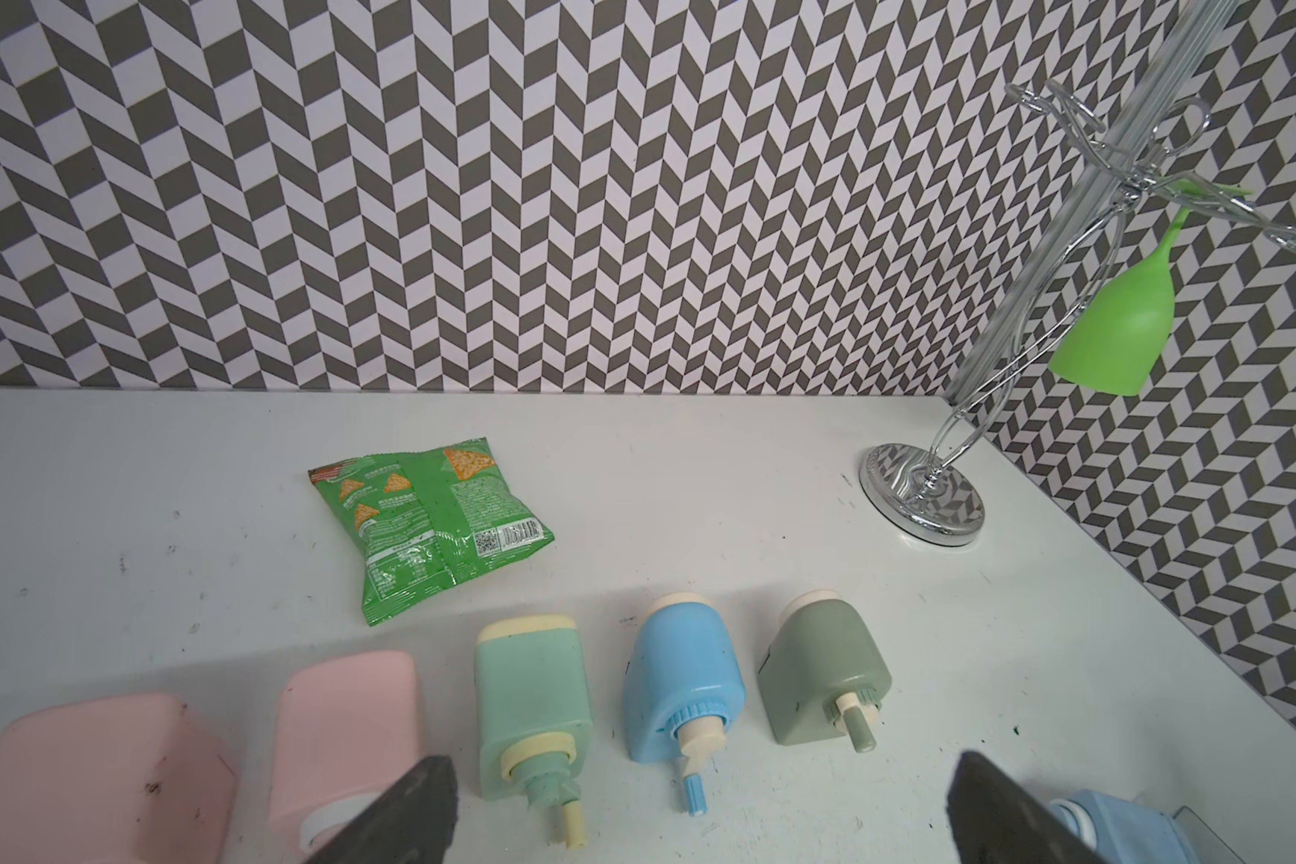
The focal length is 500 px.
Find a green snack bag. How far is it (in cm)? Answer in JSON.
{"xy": [431, 511], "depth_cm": 35.8}
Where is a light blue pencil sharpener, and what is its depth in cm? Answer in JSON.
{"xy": [685, 692], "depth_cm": 26.7}
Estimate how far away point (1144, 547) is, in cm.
63.2
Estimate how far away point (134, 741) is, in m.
0.20
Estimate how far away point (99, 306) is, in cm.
39.3
